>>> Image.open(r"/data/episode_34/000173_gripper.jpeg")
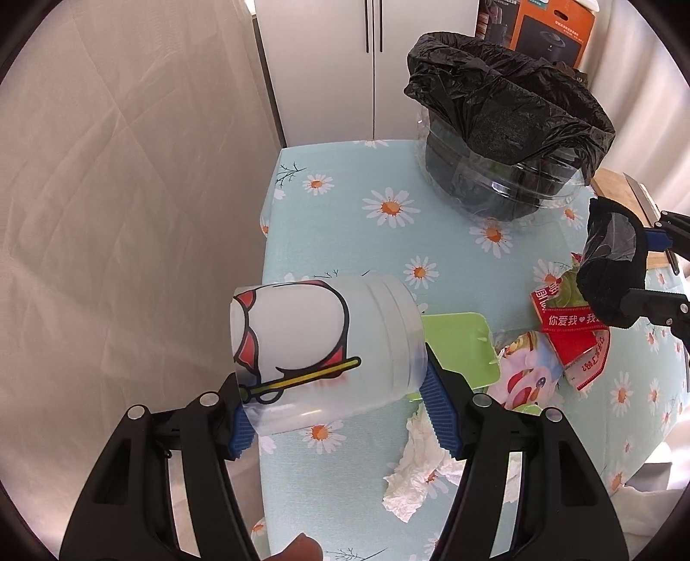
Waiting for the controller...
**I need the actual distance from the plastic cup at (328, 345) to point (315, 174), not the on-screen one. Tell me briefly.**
Just about 30.7 centimeters.

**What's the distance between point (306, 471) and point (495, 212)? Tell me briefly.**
Somewhere around 32.0 centimeters.

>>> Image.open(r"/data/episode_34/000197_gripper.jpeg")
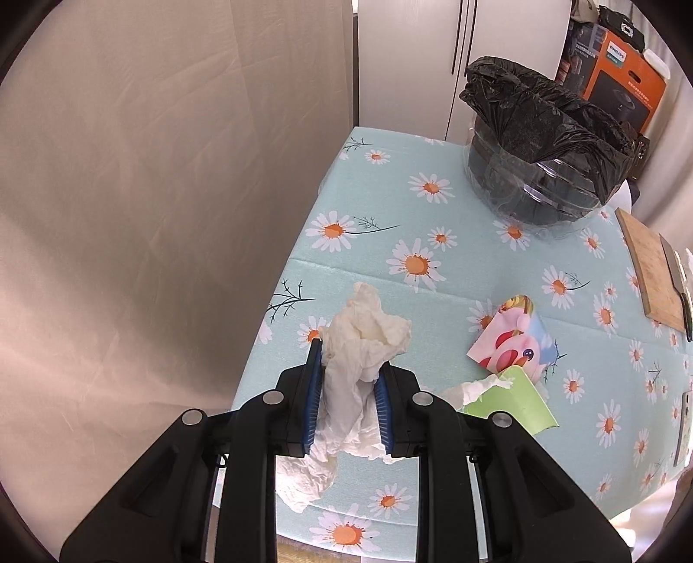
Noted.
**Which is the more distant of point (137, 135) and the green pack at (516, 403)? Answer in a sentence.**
Point (137, 135) is further away.

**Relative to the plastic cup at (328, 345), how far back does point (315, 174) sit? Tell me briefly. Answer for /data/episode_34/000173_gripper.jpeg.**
Looks like 25.7 centimeters.

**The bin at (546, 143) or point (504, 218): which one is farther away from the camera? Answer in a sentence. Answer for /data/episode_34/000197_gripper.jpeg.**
That's point (504, 218).

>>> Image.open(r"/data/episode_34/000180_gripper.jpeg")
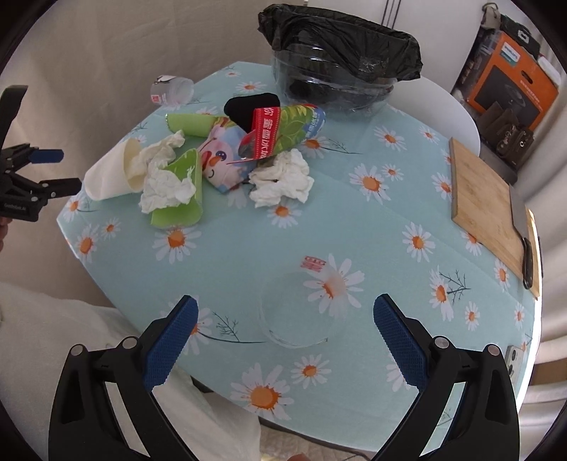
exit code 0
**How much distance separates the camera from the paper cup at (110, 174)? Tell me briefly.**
About 21.4 centimeters from the camera.

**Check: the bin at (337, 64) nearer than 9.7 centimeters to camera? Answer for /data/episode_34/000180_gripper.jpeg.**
Nope

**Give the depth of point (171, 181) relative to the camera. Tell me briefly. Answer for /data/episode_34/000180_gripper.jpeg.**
About 22.7 centimeters from the camera.

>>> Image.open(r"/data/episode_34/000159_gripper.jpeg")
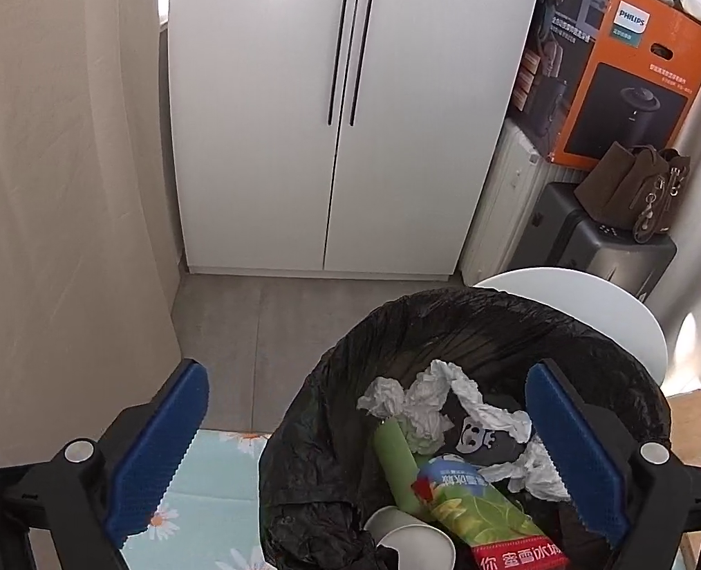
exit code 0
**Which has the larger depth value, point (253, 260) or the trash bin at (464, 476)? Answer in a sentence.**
That would be point (253, 260).

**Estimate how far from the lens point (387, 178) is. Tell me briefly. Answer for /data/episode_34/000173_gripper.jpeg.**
Depth: 33.1 centimeters.

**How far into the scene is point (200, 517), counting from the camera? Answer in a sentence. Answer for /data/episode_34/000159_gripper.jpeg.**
Point (200, 517) sits about 31.7 centimeters away.

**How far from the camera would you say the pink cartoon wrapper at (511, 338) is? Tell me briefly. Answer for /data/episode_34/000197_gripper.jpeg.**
About 20.7 centimeters from the camera.

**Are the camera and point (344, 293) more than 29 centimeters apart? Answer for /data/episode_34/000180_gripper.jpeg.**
Nope

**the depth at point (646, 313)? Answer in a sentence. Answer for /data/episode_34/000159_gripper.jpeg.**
The depth is 49.4 centimeters.

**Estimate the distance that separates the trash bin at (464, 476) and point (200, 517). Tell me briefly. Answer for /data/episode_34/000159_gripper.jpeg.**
Roughly 22.5 centimeters.

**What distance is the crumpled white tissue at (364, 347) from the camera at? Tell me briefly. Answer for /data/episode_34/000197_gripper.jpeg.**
Around 8.9 centimeters.

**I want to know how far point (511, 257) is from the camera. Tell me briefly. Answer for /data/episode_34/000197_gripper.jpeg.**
Looks like 28.9 centimeters.

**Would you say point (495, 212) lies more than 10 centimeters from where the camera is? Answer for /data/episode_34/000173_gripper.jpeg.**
Yep

